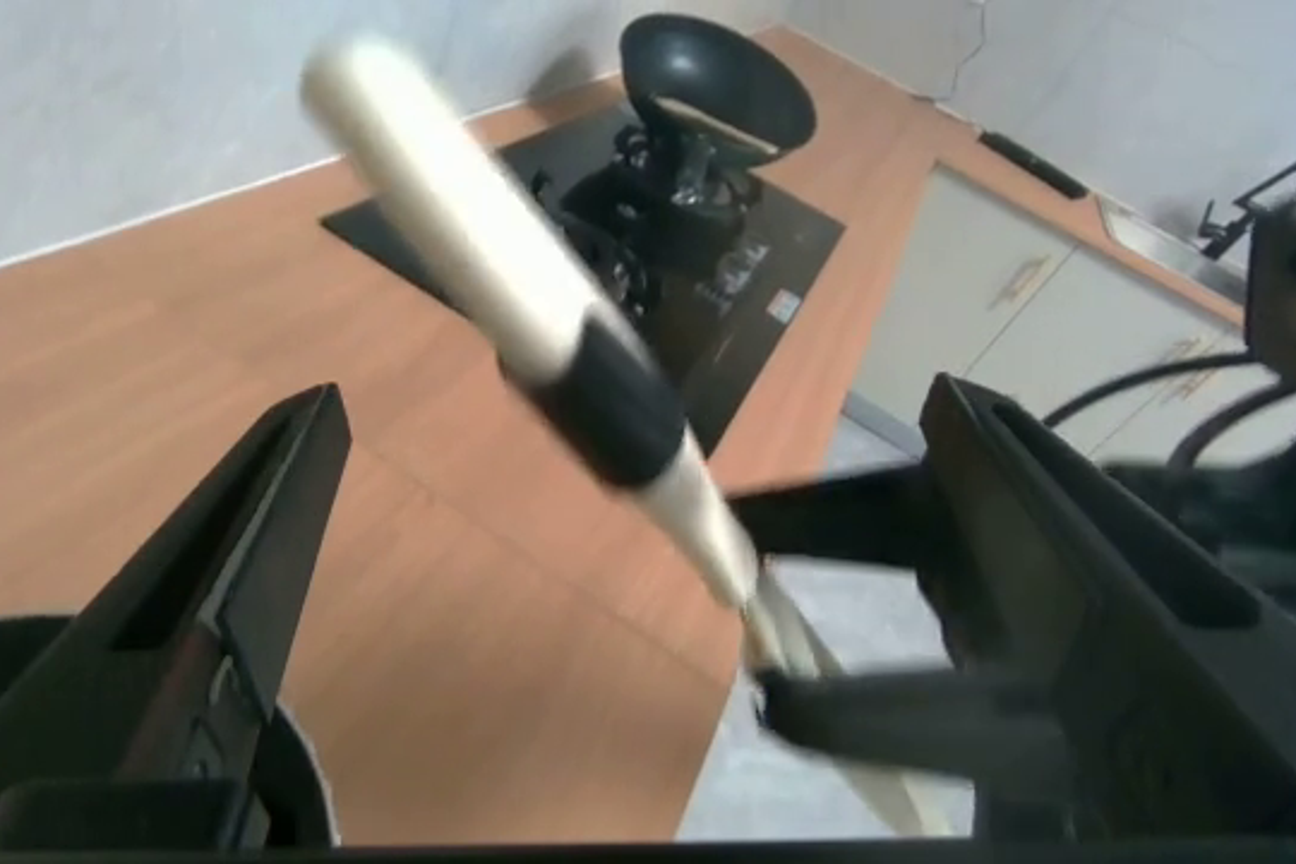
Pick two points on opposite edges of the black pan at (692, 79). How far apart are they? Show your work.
Physical size ≈ 27.6 cm
Edges: (620, 45), (810, 137)
Size in pixels = √((810 − 620)² + (137 − 45)²) = 211 px
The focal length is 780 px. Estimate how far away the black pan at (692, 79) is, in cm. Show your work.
Depth = focal length × physical size ÷ size in pixels = 780 × 27.6 ÷ 211 = 102.0 cm
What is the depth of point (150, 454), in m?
0.463
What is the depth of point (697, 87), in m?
1.089
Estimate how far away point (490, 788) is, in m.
0.408
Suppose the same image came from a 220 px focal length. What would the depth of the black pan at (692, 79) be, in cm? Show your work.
Depth = focal length × physical size ÷ size in pixels = 220 × 27.6 ÷ 211 = 28.8 cm
